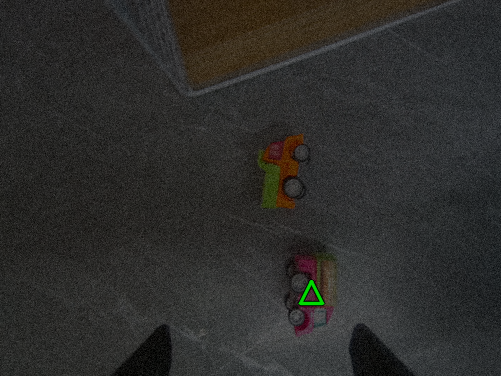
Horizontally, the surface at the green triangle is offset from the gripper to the right.
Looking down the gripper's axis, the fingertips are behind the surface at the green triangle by 5.4cm.
